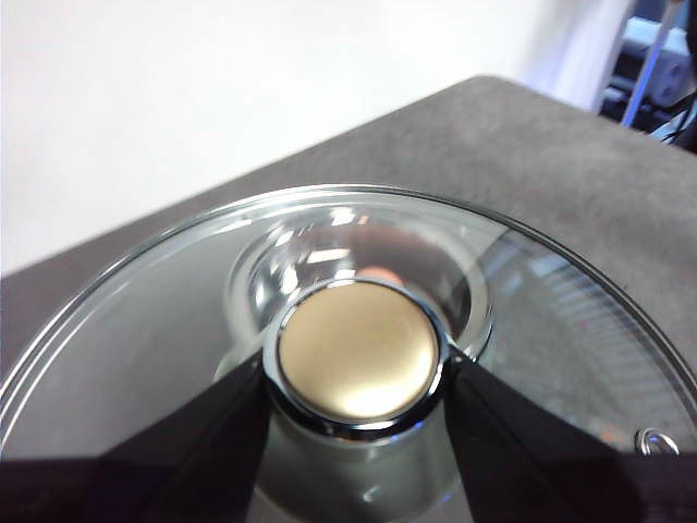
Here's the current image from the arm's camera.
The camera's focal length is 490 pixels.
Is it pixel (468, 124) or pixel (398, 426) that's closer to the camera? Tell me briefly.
Pixel (398, 426) is nearer.
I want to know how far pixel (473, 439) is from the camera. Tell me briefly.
Approximately 10 cm.
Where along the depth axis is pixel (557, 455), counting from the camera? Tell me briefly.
It's about 8 cm away.
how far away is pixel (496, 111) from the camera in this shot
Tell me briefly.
I'd say 95 cm.
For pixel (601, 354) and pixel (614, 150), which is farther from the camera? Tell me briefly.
Pixel (614, 150) is more distant.
